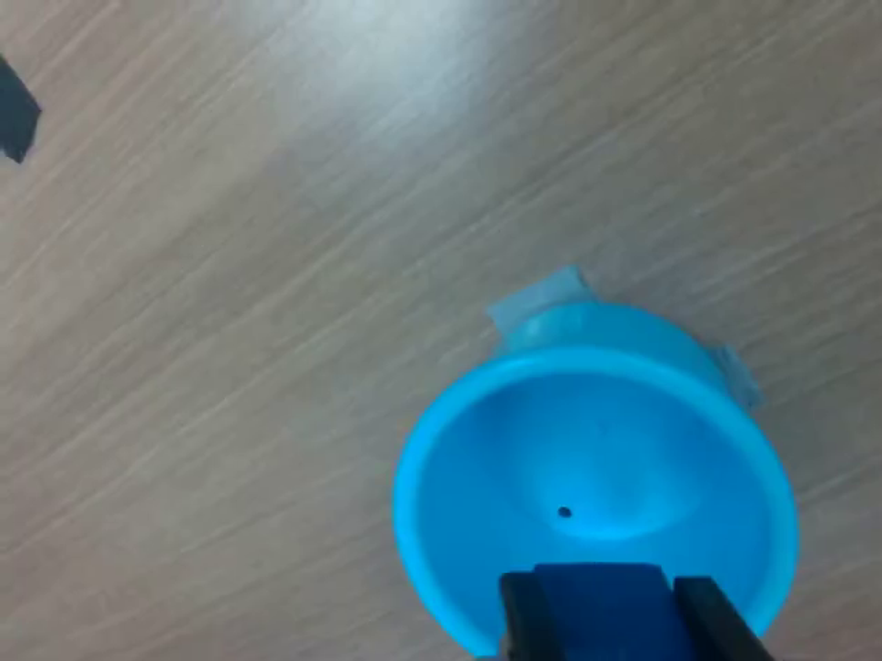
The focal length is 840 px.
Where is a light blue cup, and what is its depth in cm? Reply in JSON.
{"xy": [455, 475], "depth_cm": 25.7}
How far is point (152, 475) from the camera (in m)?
0.331
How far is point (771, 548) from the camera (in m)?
0.202
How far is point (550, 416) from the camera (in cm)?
28.0
